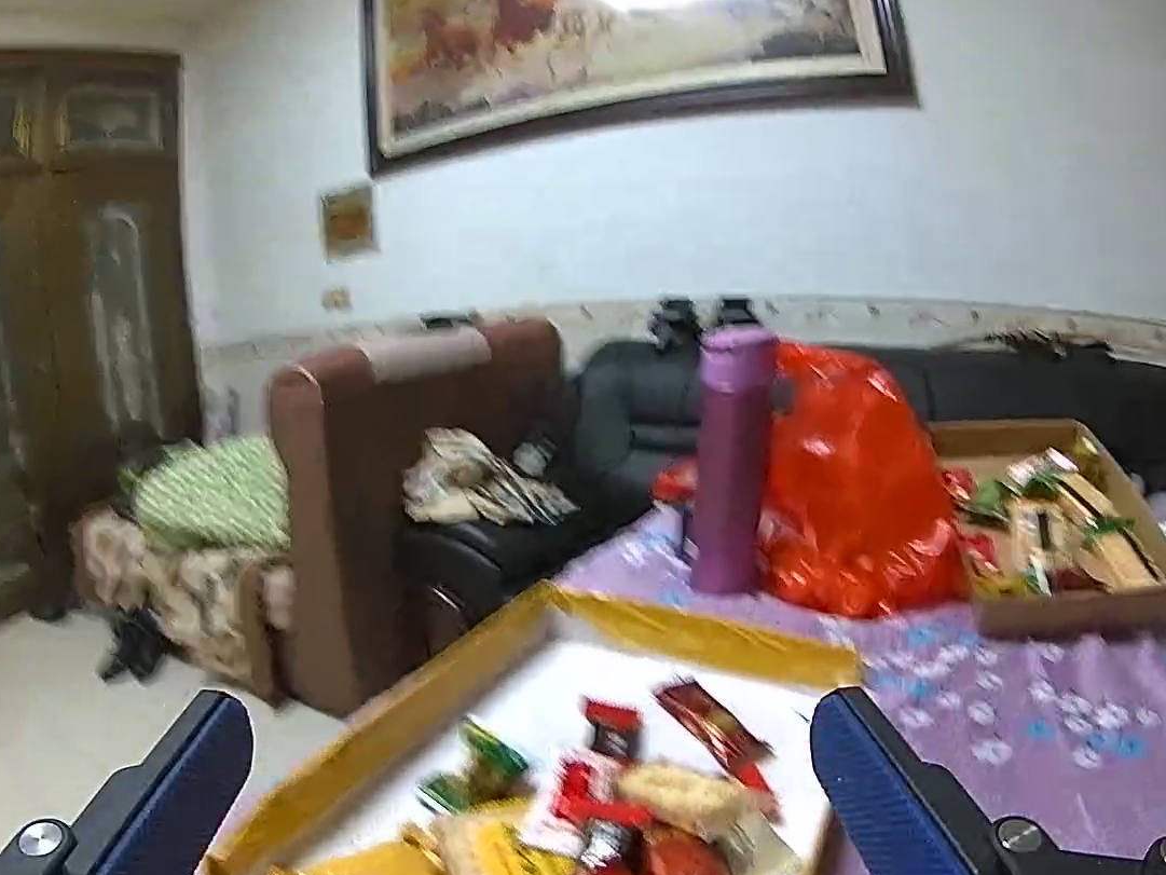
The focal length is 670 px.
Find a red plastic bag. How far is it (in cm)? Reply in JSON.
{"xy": [853, 494], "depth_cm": 49.3}
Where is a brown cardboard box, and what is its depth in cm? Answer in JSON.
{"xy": [1091, 605], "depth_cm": 36.4}
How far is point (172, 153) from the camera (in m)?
2.78
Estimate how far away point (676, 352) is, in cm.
178.0
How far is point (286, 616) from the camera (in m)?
1.61
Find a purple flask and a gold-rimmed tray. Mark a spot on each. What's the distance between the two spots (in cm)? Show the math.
Purple flask: pixel (728, 462), depth ≈ 52.3 cm
Gold-rimmed tray: pixel (649, 628), depth ≈ 44.6 cm
Offset across the image ≈ 14.2 cm
Depth offset = 52.3 - 44.6 = 7.7 cm
Straight-line distance = sqrt(offset across the image^2 + depth offset^2) = sqrt(14.2^2 + 7.7^2) = 16.2 cm
